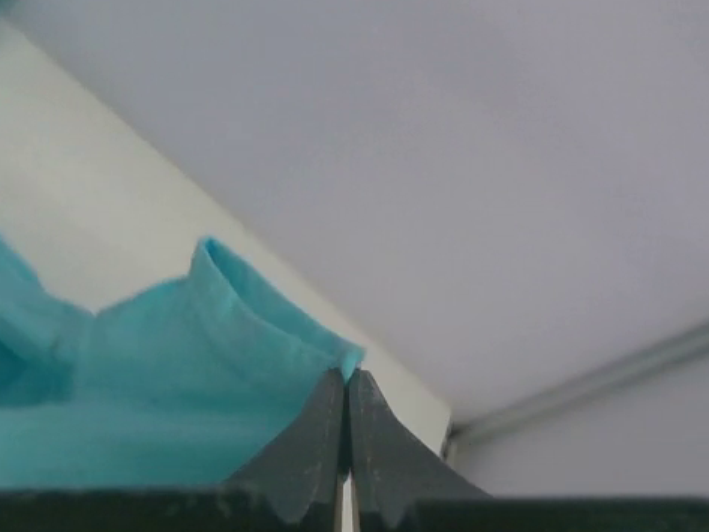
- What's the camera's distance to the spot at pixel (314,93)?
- The depth of the spot at pixel (314,93) is 666 millimetres.
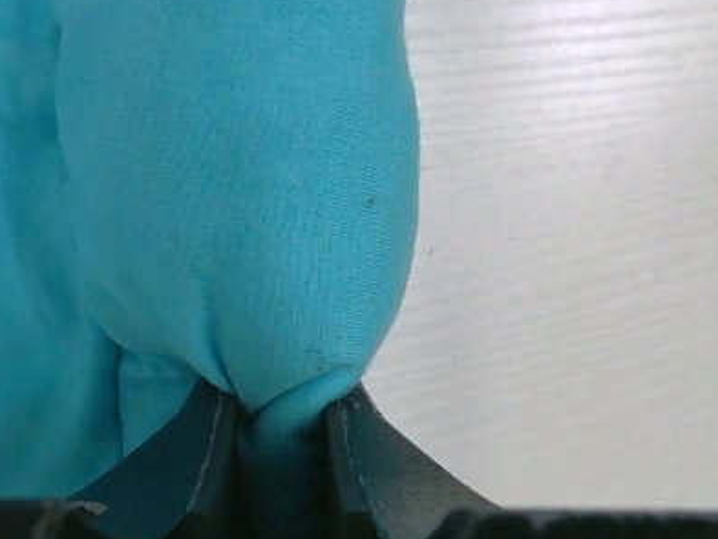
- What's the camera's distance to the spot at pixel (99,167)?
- The depth of the spot at pixel (99,167) is 124 millimetres.
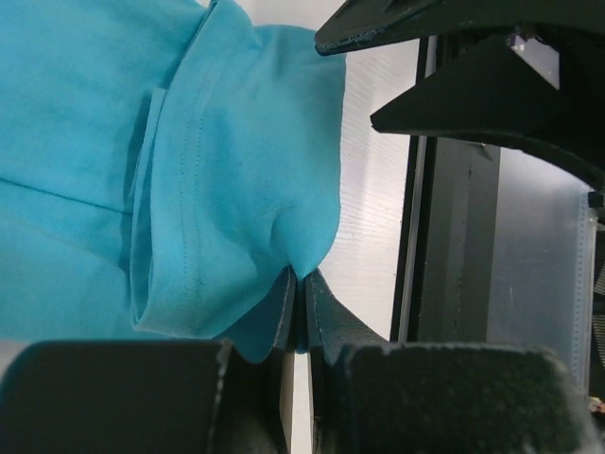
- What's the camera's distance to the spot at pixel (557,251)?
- The depth of the spot at pixel (557,251) is 561 millimetres.
